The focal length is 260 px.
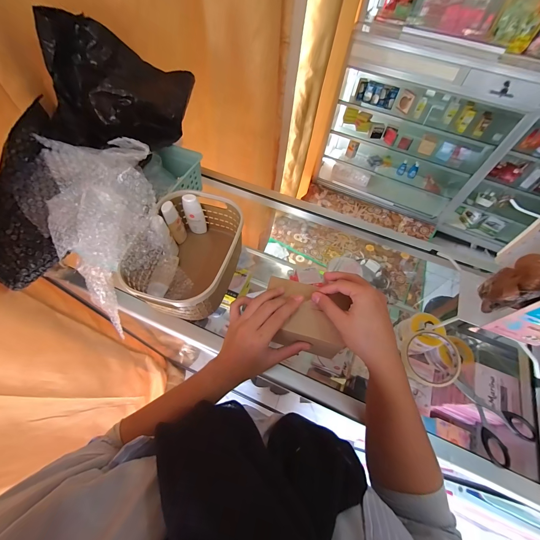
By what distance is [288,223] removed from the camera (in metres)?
1.846

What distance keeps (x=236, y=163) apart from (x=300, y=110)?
1.456 feet

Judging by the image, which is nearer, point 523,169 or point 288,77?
point 288,77

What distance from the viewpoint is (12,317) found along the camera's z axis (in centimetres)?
44.6

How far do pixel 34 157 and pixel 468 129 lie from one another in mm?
1839

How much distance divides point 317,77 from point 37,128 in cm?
100.6

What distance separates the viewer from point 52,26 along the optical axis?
1.255 feet

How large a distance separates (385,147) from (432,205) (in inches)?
20.50

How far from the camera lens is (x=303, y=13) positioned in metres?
0.676

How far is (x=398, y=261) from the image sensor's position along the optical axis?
172.6 centimetres

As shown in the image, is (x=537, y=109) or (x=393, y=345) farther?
(x=537, y=109)

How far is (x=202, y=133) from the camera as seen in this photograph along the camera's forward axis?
0.843 meters

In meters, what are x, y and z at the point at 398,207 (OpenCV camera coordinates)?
(0.926, -0.451, 1.842)

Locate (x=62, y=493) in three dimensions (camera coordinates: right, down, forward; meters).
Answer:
(-0.156, 0.169, 0.193)

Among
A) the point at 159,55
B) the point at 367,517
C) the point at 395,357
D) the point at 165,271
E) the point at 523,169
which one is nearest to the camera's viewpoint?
the point at 367,517

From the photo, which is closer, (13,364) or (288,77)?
(13,364)

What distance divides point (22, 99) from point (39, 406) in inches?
23.90

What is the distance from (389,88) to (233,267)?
1.520 metres

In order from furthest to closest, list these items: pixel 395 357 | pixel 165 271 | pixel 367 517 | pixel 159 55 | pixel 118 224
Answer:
pixel 159 55
pixel 165 271
pixel 118 224
pixel 395 357
pixel 367 517

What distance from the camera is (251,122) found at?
2.829ft

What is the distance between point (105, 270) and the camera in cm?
38.2

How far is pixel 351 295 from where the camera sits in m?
0.340

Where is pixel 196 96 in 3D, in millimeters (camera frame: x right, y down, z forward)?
(-213, -503, 742)
